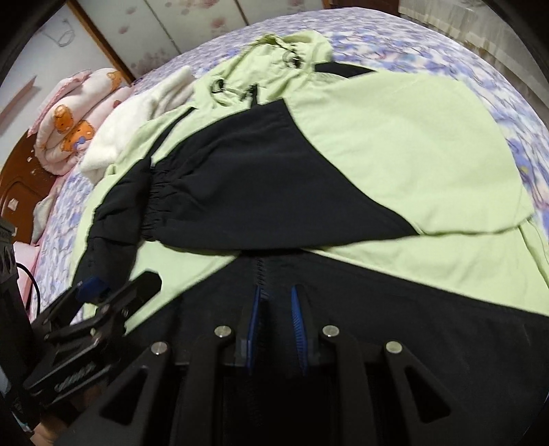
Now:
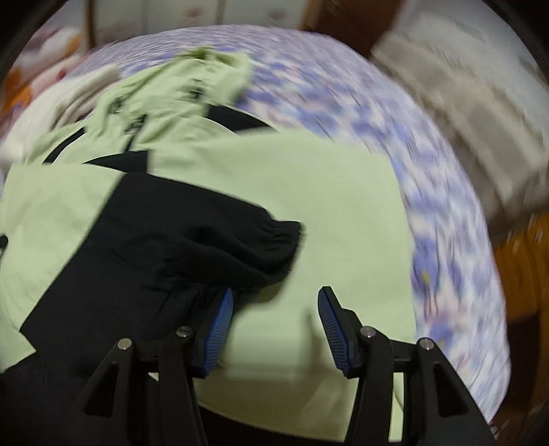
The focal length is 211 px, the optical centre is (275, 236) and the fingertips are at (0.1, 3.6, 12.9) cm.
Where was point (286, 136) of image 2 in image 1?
[387, 75]
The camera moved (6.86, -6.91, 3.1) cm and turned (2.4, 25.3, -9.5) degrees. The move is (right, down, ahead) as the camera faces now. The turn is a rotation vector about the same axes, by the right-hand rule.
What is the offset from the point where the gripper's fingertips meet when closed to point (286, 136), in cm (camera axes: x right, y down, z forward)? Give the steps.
Match in image 1: (387, 75)
Lens distortion: too large to triangulate
Depth ≈ 20.0 cm
Right of the camera ≈ 1.1 cm
Down from the camera ≈ -10.3 cm
Offset = (right, down, depth) − fingertips = (1.1, -10.3, 20.0) − (0.1, 3.6, 12.9) = (1.0, -13.9, 7.1) cm
Between the fingers? no
